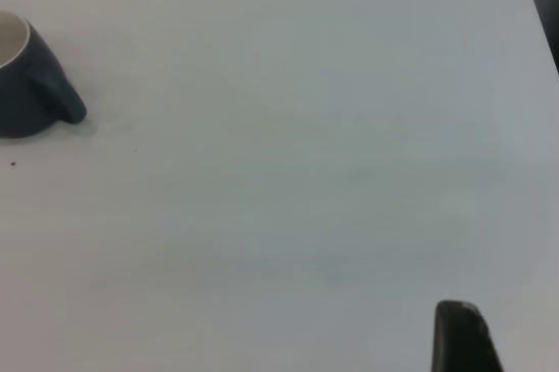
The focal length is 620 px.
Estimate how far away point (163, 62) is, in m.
0.64
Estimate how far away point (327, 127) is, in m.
0.59
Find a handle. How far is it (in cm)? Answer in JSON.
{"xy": [62, 94], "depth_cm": 55.1}
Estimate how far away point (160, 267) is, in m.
0.52
